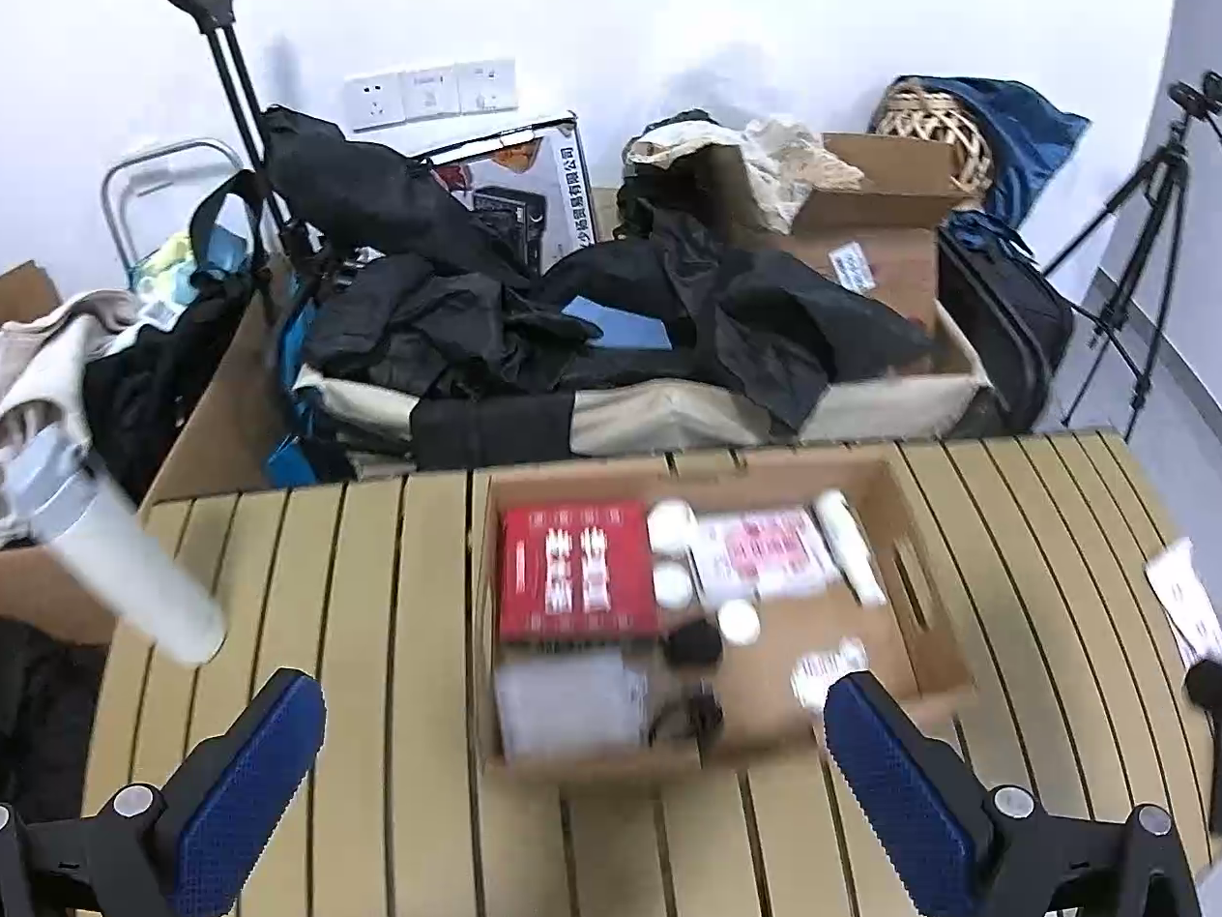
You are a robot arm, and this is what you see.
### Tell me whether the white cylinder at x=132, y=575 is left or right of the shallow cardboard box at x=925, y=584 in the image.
left

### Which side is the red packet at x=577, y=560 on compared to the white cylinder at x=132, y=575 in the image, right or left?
right

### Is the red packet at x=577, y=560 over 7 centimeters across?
yes

